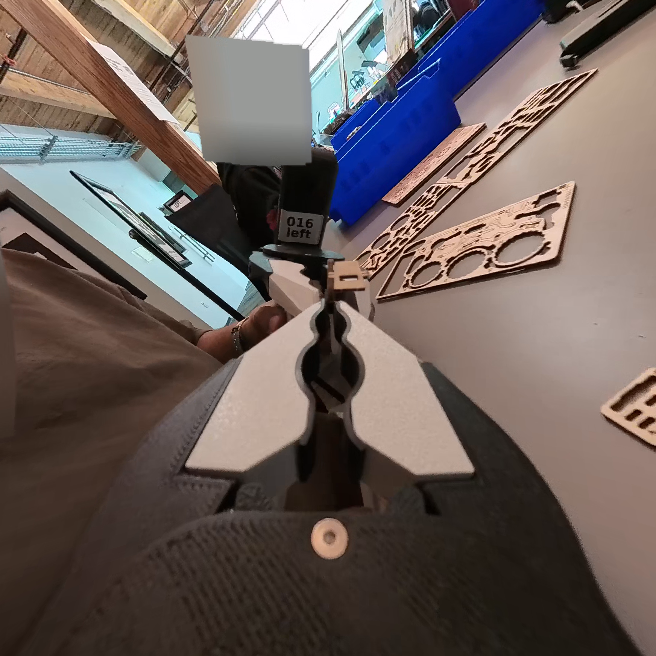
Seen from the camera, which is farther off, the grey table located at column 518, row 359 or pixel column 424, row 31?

pixel column 424, row 31

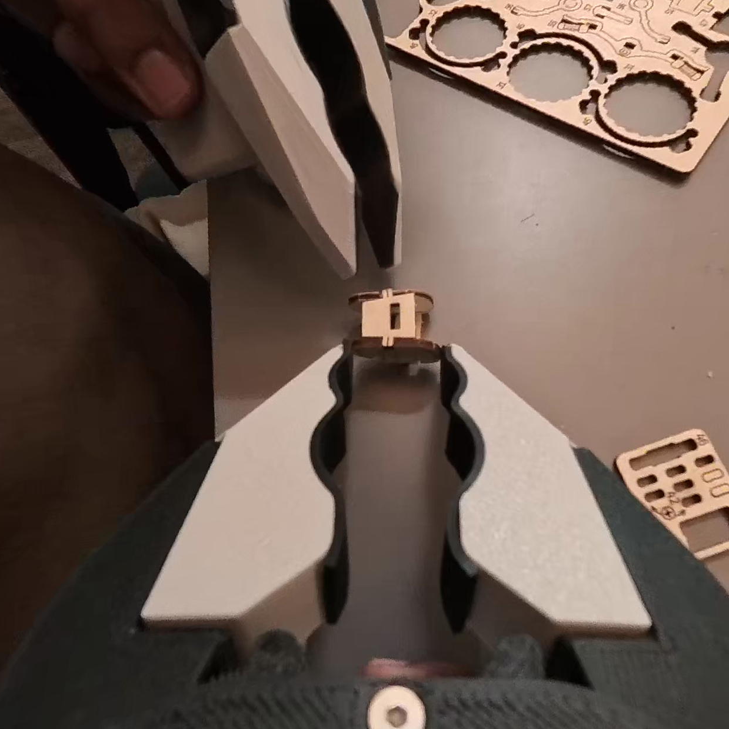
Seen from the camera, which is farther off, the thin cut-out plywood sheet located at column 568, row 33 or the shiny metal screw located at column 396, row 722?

thin cut-out plywood sheet

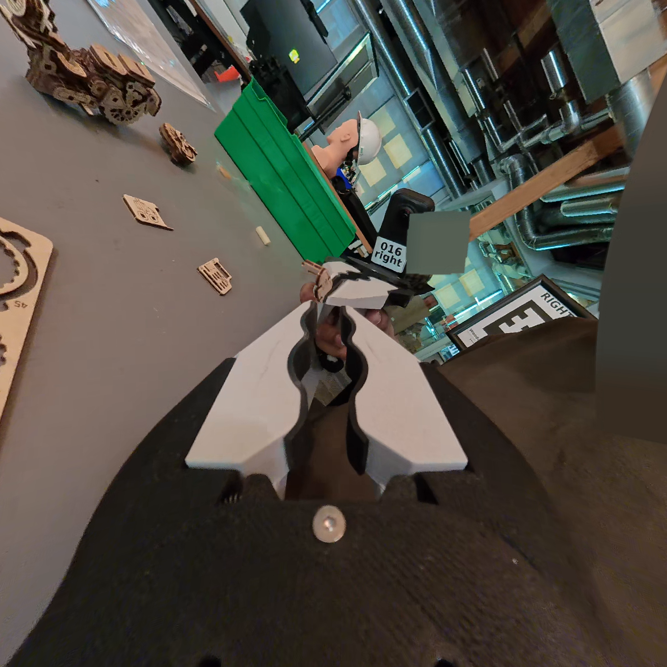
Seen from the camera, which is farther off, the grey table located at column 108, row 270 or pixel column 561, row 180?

pixel column 561, row 180

